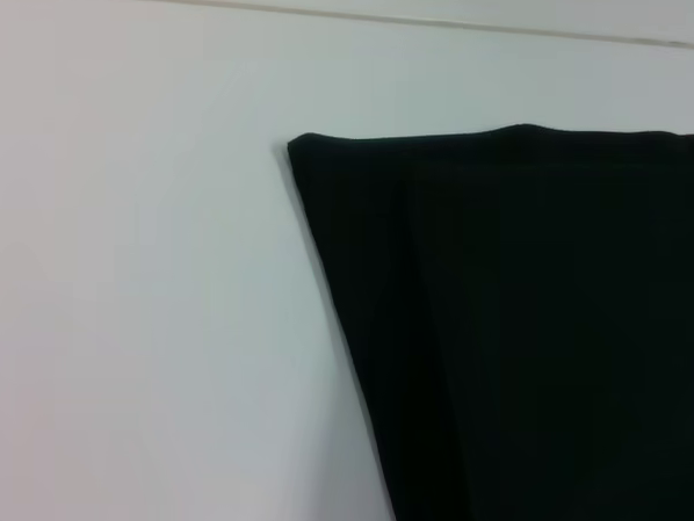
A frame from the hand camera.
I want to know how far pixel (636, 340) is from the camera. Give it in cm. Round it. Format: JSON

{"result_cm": 27}

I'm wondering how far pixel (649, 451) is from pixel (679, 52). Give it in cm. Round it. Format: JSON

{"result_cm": 28}

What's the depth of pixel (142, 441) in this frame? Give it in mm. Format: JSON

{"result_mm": 203}

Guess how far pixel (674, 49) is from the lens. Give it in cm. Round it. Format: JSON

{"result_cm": 43}

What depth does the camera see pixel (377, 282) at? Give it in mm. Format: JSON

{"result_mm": 253}

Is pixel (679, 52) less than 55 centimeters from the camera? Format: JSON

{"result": true}

